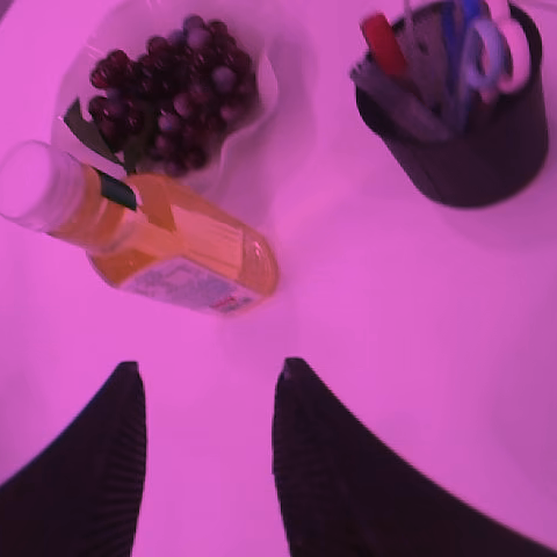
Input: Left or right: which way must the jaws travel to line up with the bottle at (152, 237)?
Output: left
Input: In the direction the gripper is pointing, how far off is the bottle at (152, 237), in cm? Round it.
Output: 17 centimeters
